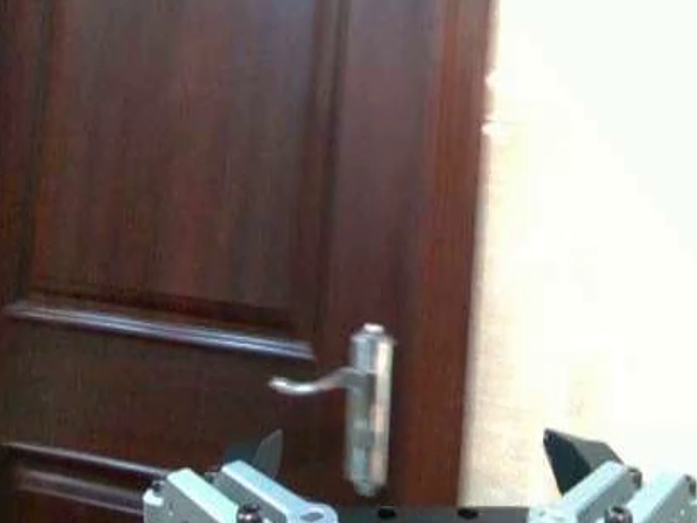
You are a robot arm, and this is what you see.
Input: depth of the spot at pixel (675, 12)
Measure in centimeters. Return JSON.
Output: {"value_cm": 51.1}
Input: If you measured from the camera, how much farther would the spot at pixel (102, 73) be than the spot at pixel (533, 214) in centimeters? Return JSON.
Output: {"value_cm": 26.4}
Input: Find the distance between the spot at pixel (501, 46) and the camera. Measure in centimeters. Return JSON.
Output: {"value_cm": 55.6}
